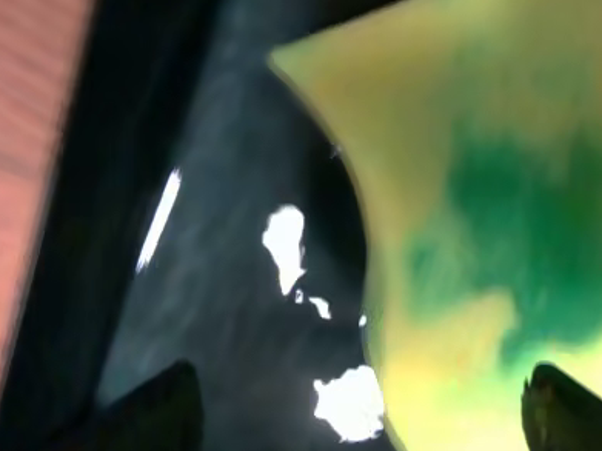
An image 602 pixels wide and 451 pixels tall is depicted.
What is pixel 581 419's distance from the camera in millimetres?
68

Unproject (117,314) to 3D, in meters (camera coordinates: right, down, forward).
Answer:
(-0.058, 0.028, 0.168)

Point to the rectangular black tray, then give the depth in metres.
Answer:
(220, 119), 0.142 metres

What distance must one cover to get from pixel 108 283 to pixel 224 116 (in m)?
0.066

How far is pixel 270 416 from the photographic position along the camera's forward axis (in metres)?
0.167

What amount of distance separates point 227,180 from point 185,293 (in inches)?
1.54

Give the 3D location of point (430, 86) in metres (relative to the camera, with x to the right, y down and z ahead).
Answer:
(0.030, -0.032, 0.113)

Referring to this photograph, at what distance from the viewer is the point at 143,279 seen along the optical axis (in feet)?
0.532

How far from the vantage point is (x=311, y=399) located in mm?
162

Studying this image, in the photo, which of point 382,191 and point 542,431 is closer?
point 542,431

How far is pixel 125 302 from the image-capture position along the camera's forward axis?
0.166m

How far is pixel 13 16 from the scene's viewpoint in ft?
0.479

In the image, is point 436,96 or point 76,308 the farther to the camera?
point 76,308

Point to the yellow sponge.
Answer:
(513, 213)

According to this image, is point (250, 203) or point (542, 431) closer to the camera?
point (542, 431)

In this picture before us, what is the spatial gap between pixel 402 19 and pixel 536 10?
0.099 ft

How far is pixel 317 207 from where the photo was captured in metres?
0.143

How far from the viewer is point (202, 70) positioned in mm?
139

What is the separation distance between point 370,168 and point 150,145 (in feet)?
0.218
